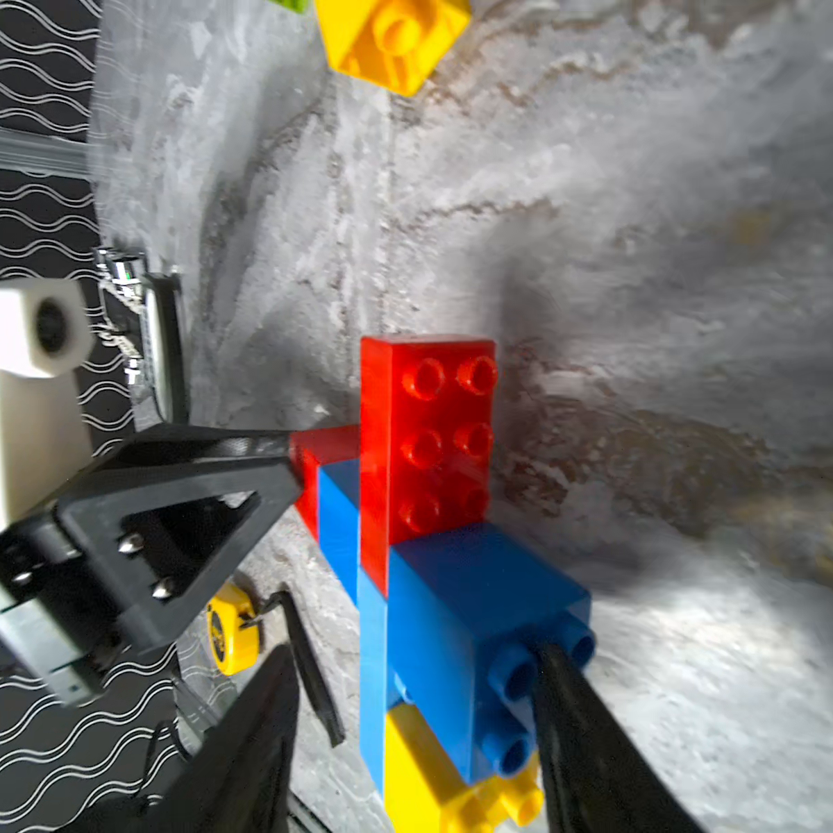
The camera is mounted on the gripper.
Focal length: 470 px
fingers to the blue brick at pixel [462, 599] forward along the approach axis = 1.0 cm
